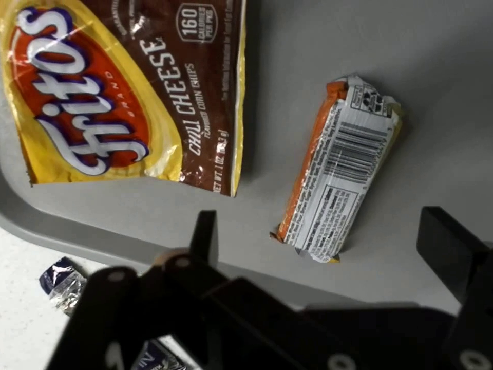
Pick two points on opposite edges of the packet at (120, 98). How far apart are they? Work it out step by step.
Real span ≈ 12.0 cm
Opposite edges: (7, 98), (243, 98)
Span in pixels = 243 − 7 = 236 px
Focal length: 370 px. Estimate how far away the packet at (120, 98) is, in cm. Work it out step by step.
Depth = focal length × real span / span in pixels = 370 × 12.0 / 236 = 18.8 cm
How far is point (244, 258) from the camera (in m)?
0.28
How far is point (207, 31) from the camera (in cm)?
18.4
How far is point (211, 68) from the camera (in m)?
0.19
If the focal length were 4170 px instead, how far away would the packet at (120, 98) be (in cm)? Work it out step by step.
Depth = focal length × real span / span in pixels = 4170 × 12.0 / 236 = 212.0 cm
